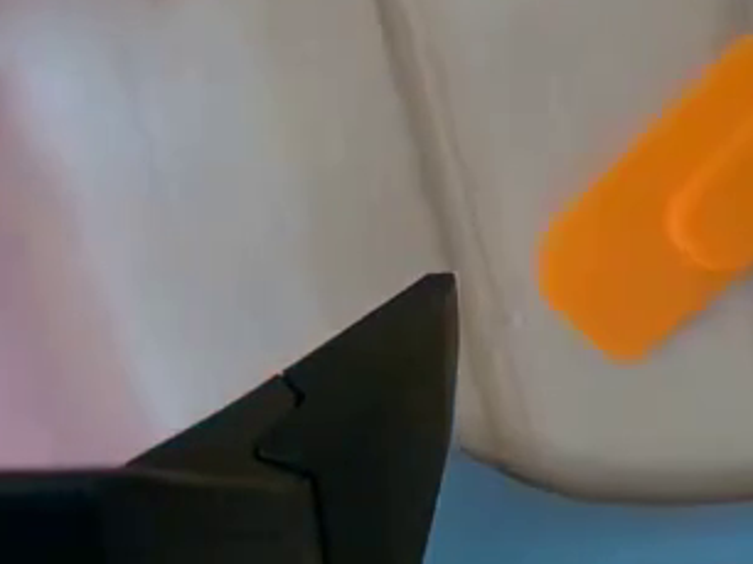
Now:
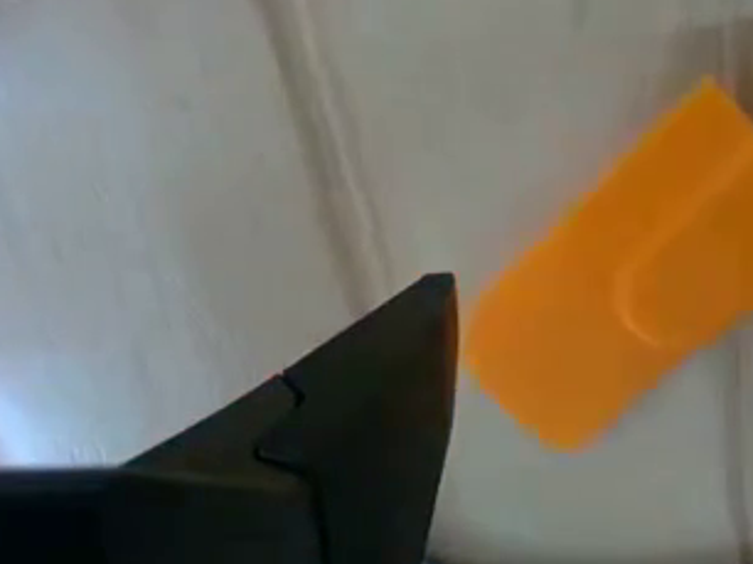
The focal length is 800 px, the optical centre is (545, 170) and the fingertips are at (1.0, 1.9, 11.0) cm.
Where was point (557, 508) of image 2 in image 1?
[613, 419]
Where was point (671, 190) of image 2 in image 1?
[717, 130]
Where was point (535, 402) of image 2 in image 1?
[598, 318]
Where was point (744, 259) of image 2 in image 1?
out of view
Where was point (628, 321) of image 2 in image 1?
[681, 241]
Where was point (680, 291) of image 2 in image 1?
[726, 219]
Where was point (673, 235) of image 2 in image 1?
[719, 169]
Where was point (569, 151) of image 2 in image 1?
[630, 99]
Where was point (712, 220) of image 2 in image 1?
out of view
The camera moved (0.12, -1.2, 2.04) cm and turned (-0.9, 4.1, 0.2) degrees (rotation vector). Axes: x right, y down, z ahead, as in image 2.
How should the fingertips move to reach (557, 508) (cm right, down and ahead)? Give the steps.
Same point in image 1: (613, 419)
Lens distortion: small
With the camera's turn undone = (613, 419) rotated by (0.9, -4.1, -0.2) degrees = (556, 404)
Disparity in y = 404 - 508 = -104 px
Pixels from centre = 404 - 170 = 234 px
Depth = (focal length * move down - pixels from centre * move ahead) / disparity = (800 * (-1.2) - 234 * 2.04) / (-104) = (-960 - 477.36) / (-104) = -1437.36 / (-104) = 13.8 cm
Right of the camera = (x - centre x) * depth / focal length = (557 - 545) * 13.8 / 800 = 0.2 cm
Down from the camera = (y - centre y) * depth / focal length = (508 - 170) * 13.8 / 800 = 5.8 cm
From the fingertips = (right, down, depth) - fingertips = (0.2, 5.8, 13.8) - (1.0, 1.9, 11.0) = (-0.8, 3.9, 2.8) cm
Would closing now pinch that exact spot? no
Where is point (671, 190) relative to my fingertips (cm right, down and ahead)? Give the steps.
Same point in image 1: (717, 130)
Lens distortion: small
With the camera's turn undone = (717, 130) rotated by (0.9, -4.1, -0.2) degrees = (658, 117)
Disparity in y = 117 - 190 = -73 px
Pixels from centre = 117 - 170 = -53 px
Depth = (focal length * move down - pixels from centre * move ahead) / disparity = (800 * (-1.2) - (-53) * 2.04) / (-73) = (-960 - (-108.12)) / (-73) = -851.88 / (-73) = 11.7 cm
Right of the camera = (x - centre x) * depth / focal length = (671 - 545) * 11.7 / 800 = 1.8 cm
Down from the camera = (y - centre y) * depth / focal length = (190 - 170) * 11.7 / 800 = 0.3 cm
From the fingertips = (right, down, depth) - fingertips = (1.8, 0.3, 11.7) - (1.0, 1.9, 11.0) = (0.8, -1.6, 0.7) cm
Would closing now pinch that exact spot? maybe
